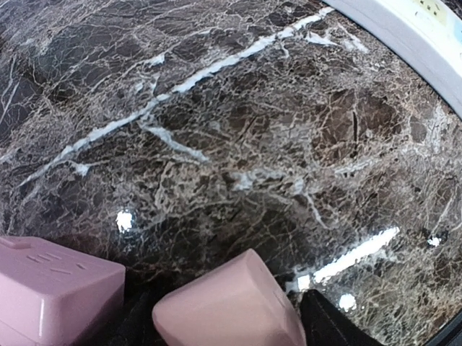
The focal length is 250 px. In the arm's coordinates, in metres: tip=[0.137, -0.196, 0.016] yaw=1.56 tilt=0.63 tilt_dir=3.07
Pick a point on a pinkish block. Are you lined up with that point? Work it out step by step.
Pinkish block: pixel (60, 292)
Going straight down, the gripper lands at: (230, 305)
Error right in the picture ≈ -0.050 m
Error up in the picture ≈ 0.012 m
Picture right, in the arm's axes = (cos(yaw), sin(yaw)) = (cos(1.56), sin(1.56)) = (0.011, 1.000)
Picture up, in the arm's axes = (-sin(yaw), cos(yaw)) = (-1.000, 0.011)
Move = error right * picture right + error up * picture up = -0.050 * (0.011, 1.000) + 0.012 * (-1.000, 0.011) = (-0.013, -0.050) m
Target = tip + move = (0.137, -0.196) + (-0.013, -0.050) = (0.124, -0.246) m
Distance to move = sqrt((-0.013)^2 + (-0.050)^2) = 0.052 m
Lined up (within 0.02 m)? 0.052 >= 0.02, so no
